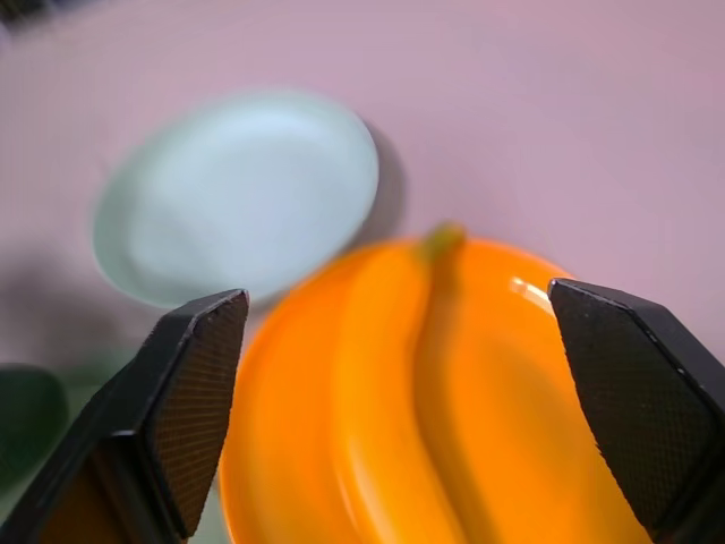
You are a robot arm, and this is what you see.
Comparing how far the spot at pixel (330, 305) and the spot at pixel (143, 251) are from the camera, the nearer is the spot at pixel (330, 305).
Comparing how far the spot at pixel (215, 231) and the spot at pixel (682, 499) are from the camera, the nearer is the spot at pixel (682, 499).
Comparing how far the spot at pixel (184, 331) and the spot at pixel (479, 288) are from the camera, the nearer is the spot at pixel (184, 331).
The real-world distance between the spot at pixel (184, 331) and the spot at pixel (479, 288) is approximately 18.0 cm.
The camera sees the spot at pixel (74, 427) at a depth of 5.8 cm.
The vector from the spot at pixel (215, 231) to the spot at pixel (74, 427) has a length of 25.7 cm.
